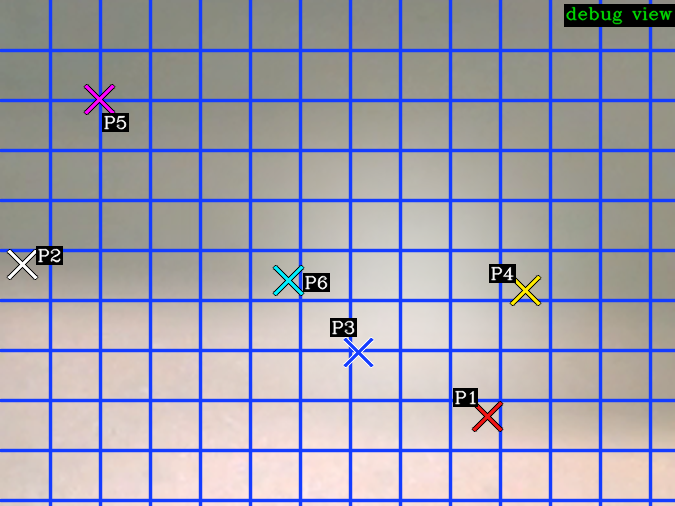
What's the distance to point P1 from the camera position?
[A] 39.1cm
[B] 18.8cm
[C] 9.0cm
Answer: [C] 9.0cm
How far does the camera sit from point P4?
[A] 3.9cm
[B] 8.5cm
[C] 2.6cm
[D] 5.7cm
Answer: [B] 8.5cm
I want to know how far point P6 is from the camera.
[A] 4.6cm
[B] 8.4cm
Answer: [B] 8.4cm
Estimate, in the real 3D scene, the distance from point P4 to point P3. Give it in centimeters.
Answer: 1.5cm
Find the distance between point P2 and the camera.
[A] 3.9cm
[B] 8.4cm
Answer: [B] 8.4cm
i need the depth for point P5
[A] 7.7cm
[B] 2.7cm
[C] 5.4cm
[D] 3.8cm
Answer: [A] 7.7cm
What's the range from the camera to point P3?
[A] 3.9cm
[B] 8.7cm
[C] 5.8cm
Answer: [B] 8.7cm
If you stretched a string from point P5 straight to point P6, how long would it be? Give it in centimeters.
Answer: 2.1cm
